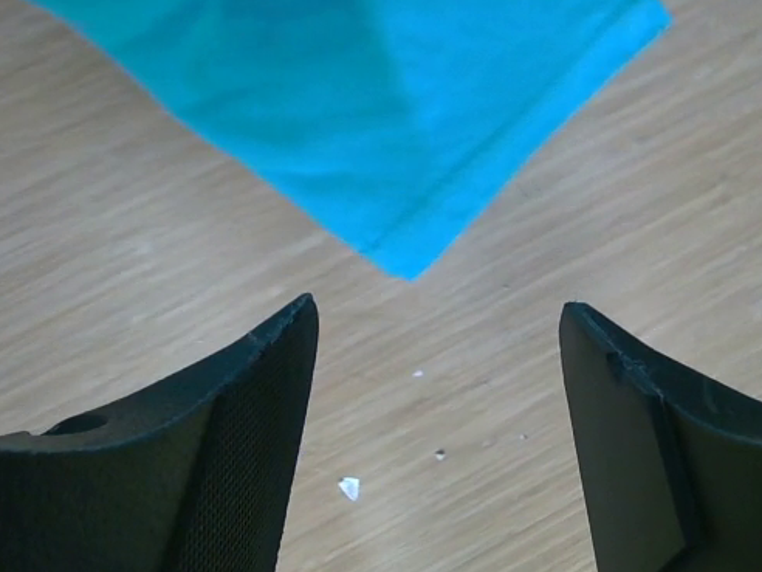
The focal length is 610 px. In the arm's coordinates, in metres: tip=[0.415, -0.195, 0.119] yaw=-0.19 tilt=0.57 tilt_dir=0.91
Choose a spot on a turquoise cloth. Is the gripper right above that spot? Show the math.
Turquoise cloth: pixel (381, 37)
Where the gripper would land: (372, 190)
Error right in the image ≈ 0.005 m
Error up in the image ≈ 0.057 m
Image right, in the arm's axes = (cos(yaw), sin(yaw)) = (cos(-0.19), sin(-0.19)) = (0.982, -0.189)
Image up, in the arm's axes = (-sin(yaw), cos(yaw)) = (0.189, 0.982)
Move = error right × image right + error up × image up = 0.005 × (0.982, -0.189) + 0.057 × (0.189, 0.982) = (0.016, 0.055) m
Goal = tip + move = (0.415, -0.195) + (0.016, 0.055) = (0.431, -0.140) m
Distance to move = √(0.016² + 0.055²) = 0.057 m
Lined up (within 0.02 m)? 0.057 ≥ 0.02, so no
